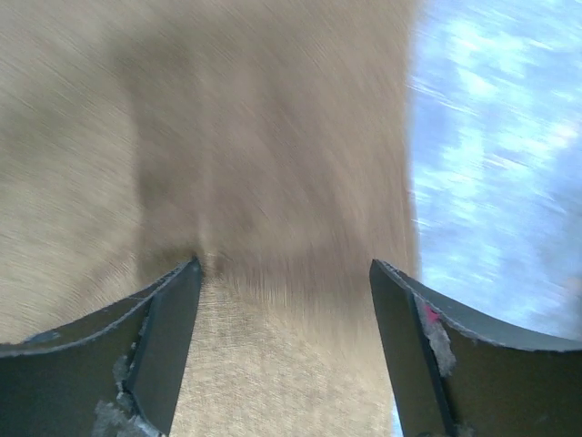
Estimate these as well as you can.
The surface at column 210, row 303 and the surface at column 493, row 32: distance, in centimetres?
Around 18.5 cm.

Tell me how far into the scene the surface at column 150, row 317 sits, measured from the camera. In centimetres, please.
Around 9.5 cm.

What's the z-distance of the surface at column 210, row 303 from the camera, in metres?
Around 0.161 m.

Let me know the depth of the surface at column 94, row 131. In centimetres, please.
Around 13.1 cm.

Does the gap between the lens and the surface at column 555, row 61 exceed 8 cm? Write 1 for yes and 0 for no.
1

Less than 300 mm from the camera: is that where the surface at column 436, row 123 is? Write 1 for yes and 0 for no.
1

